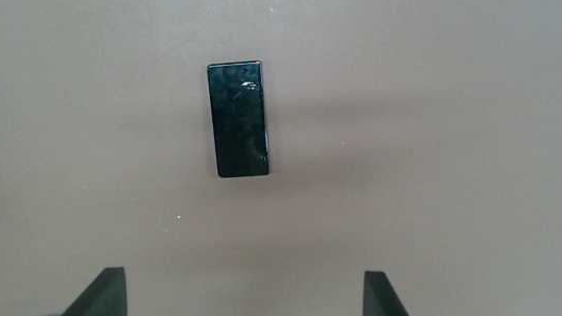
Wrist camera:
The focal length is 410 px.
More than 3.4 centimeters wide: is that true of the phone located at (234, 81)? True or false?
True
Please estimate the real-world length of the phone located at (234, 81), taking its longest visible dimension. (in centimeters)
15.6 centimeters
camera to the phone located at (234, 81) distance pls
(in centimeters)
54.3 centimeters
